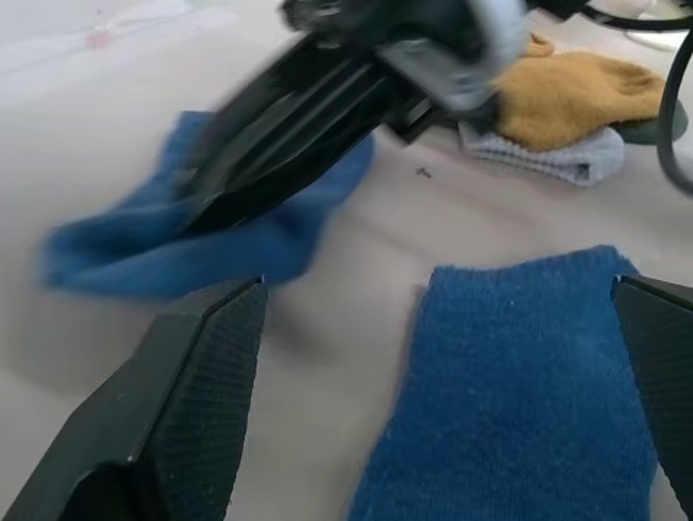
### What's the 3D distance point (583,444) to point (537,507), in cm? Number only.
2.5

### Point (537,507) nearer to the lens than point (429,97)?
Yes

### camera to point (353,515) distance pls
In cm, please. Number only.
14.3

### Straight-line distance, point (554,253) to point (148,3), in cm? Number only.
30.5

### For my depth test, please say which of point (148,3) and point (232,362) is the farther object.
point (148,3)

### Which is the more faraway one, point (554,253) or point (583,444)?
point (554,253)

